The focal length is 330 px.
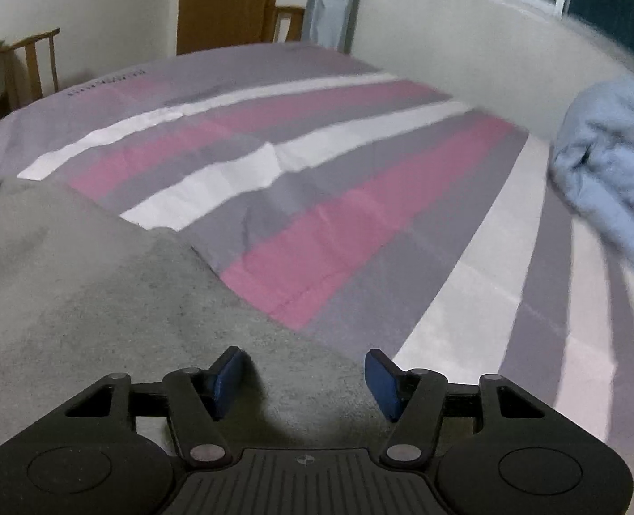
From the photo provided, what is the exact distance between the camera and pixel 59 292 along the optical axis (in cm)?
15.4

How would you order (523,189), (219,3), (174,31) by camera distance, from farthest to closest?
(174,31)
(219,3)
(523,189)

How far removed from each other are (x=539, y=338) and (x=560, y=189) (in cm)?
29.2

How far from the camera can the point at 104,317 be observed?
0.147 metres

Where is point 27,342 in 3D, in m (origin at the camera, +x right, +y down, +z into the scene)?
(-0.158, 0.044, 0.126)

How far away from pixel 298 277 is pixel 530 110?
122.7 centimetres

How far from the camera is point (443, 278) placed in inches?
8.08

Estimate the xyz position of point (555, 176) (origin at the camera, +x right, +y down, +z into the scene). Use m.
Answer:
(0.326, -0.115, 0.360)

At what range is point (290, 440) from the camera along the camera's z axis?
10.9 centimetres

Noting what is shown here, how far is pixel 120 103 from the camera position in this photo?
394 millimetres

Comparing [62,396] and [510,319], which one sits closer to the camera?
[62,396]

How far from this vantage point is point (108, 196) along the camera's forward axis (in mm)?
225

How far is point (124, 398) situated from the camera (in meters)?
0.070

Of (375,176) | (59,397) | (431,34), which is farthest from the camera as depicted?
(431,34)

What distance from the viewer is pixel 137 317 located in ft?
0.494

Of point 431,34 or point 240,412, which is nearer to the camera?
point 240,412

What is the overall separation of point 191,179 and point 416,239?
7.09 inches

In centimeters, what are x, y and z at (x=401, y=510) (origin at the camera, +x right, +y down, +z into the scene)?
(1.3, 3.9, 3.9)

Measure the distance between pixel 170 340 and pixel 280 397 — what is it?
2.33 inches

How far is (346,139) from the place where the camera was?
1.151ft

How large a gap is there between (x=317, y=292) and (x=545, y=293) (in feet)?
0.582

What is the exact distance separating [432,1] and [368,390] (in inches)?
54.47

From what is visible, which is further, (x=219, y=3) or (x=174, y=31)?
(x=174, y=31)
